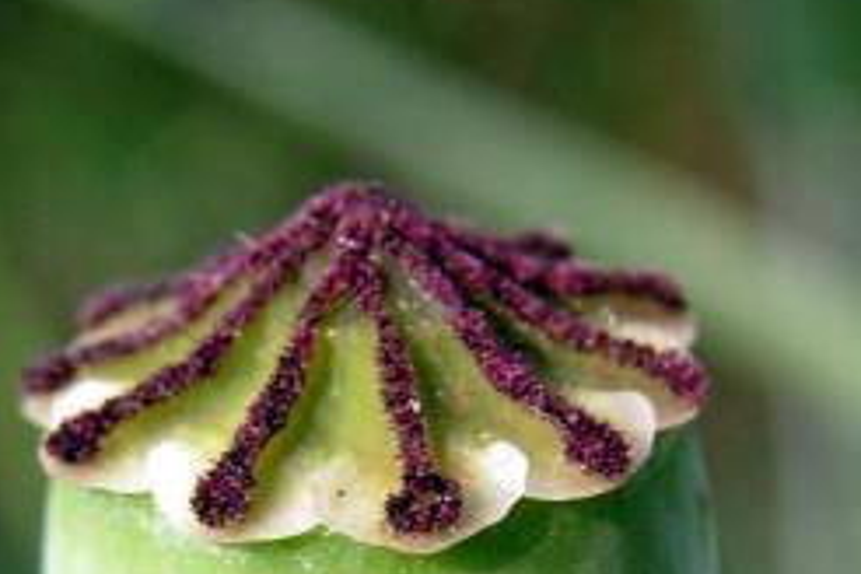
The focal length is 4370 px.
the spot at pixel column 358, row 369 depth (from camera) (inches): 3
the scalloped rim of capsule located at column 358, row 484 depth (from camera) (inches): 3
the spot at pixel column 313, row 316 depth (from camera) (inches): 3
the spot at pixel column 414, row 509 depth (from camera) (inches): 3
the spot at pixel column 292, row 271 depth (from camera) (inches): 3
